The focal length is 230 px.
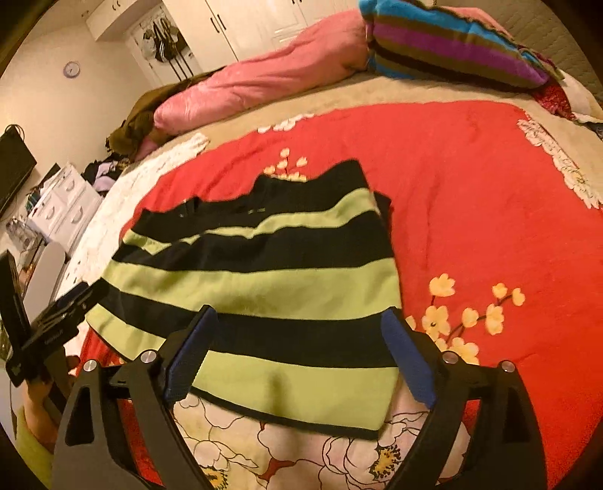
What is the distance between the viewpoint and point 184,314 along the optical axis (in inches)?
7.96

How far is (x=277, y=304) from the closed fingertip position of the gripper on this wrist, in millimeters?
55

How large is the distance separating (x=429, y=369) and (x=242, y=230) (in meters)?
0.195

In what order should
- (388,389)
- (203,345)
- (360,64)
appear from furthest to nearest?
(360,64)
(388,389)
(203,345)

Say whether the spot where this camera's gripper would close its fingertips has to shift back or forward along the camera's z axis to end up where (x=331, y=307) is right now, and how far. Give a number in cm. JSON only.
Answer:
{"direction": "forward", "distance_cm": 4.2}

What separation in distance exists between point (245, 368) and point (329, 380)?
0.225 feet

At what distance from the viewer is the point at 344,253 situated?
0.181 meters

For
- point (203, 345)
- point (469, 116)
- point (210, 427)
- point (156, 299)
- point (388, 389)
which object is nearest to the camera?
point (203, 345)

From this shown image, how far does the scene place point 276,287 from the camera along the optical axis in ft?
0.592

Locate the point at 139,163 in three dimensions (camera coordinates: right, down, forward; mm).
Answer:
(-777, -411, 868)

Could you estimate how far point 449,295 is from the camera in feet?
0.499

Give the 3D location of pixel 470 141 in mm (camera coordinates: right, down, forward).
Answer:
(244, -151, 236)

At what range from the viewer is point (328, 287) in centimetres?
17.7

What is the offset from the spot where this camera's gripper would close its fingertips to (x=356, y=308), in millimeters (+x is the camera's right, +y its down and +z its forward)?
(41, 8, 34)

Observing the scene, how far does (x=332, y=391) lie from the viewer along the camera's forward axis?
0.129 m

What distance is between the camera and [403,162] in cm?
25.1

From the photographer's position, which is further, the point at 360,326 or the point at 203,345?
the point at 360,326

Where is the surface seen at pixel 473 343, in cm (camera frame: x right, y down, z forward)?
(12.8, 7.1, 12.3)

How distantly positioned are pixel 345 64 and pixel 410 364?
74.3 cm

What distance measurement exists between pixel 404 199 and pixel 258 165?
0.766 ft

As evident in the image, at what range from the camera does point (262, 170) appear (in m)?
0.339

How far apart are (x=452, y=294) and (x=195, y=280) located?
0.232 meters

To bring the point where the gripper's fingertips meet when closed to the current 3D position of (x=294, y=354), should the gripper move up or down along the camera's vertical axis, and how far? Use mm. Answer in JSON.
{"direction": "down", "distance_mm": 43}

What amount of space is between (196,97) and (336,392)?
939 mm

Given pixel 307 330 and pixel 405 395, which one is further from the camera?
pixel 307 330

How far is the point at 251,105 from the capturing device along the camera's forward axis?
61.6cm
